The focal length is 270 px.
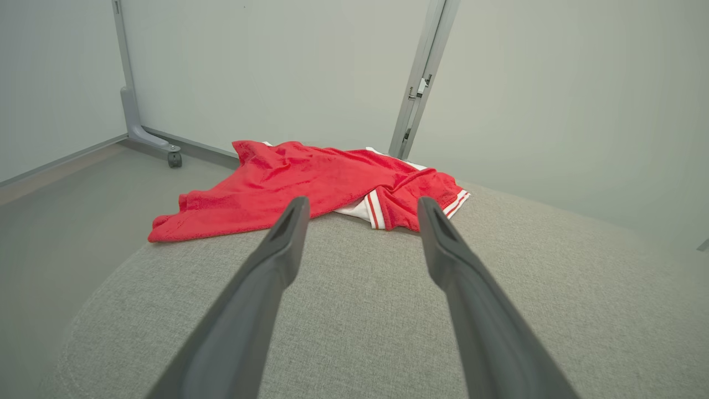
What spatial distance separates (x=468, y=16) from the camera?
0.615m

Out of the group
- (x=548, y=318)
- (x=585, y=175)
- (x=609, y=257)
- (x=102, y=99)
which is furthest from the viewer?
(x=102, y=99)

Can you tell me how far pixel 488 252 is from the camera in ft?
1.060

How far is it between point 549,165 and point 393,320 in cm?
72.5

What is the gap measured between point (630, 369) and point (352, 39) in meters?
0.765

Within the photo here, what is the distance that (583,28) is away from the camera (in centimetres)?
57.1

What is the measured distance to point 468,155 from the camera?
779 millimetres

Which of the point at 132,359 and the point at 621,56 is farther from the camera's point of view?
the point at 621,56

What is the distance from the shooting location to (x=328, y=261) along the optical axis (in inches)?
11.08

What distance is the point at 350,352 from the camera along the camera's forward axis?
0.715 ft

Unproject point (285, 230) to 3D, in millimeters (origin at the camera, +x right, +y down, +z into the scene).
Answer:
(-23, 13, 88)

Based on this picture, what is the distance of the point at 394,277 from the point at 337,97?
625 mm

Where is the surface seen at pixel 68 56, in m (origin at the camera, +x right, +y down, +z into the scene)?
(-0.784, -0.369, 0.686)

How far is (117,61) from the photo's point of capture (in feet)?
2.704

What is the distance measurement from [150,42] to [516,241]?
3.607 ft

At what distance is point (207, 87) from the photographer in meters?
0.850

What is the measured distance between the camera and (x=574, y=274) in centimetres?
31.9

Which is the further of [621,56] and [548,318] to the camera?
[621,56]

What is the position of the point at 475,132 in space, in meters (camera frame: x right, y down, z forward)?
(0.333, -0.162, 0.743)

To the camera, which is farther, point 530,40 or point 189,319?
point 530,40

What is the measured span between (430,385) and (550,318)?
14.7 cm

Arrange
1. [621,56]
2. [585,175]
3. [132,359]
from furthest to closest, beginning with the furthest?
1. [585,175]
2. [621,56]
3. [132,359]

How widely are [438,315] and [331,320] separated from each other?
0.100m
